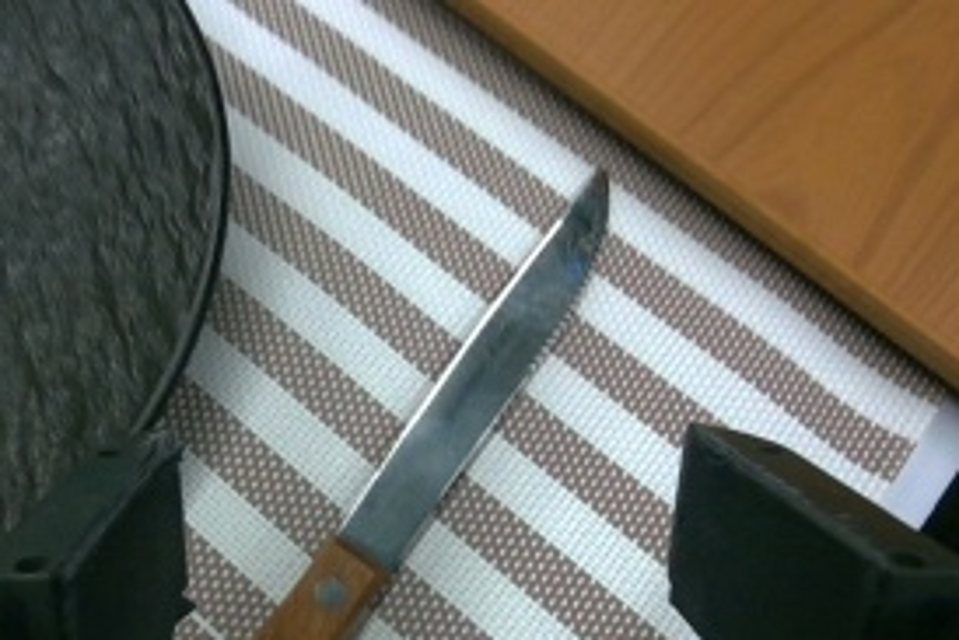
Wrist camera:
What would you say the width of the steel blade near x=446, y=431 is (cm)? Tell me briefly.
The steel blade near x=446, y=431 measures 1.5 cm across.
Please tell me the depth of the steel blade near x=446, y=431 as seen from the camera. (in cm) Use a full sentence.
The distance between the camera and the steel blade near x=446, y=431 comes out to 16.5 cm.
